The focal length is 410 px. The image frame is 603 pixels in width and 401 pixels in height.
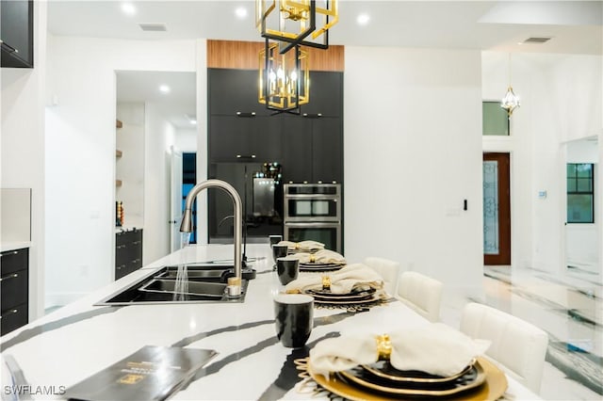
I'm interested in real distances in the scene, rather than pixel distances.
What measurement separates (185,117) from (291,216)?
378 cm

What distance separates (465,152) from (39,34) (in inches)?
184

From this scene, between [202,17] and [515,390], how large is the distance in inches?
176

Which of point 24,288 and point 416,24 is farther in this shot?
point 416,24

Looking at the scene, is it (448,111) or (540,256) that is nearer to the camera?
(448,111)

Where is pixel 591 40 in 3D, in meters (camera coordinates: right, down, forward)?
(3.46, -1.92, 4.84)

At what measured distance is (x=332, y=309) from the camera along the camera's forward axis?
3.58ft

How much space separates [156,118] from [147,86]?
140cm

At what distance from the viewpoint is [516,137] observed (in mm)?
7441

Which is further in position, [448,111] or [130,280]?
[448,111]

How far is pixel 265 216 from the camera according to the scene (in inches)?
179

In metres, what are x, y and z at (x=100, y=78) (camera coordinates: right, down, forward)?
(-2.36, -1.43, 4.75)

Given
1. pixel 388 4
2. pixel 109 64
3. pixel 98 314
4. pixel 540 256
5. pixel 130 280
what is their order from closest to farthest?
pixel 98 314 < pixel 130 280 < pixel 388 4 < pixel 109 64 < pixel 540 256

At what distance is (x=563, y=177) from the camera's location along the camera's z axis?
22.0 feet

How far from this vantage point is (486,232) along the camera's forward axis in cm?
776

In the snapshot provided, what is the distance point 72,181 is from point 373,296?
183 inches

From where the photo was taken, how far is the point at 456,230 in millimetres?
5250

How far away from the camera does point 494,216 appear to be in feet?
25.3

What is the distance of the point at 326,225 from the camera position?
4.61 m

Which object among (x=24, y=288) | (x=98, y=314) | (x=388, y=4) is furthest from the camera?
(x=388, y=4)

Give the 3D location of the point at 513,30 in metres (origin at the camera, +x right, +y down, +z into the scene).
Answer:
(2.39, -1.92, 4.59)

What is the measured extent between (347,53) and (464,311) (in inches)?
179

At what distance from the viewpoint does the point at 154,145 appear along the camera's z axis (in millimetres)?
6488
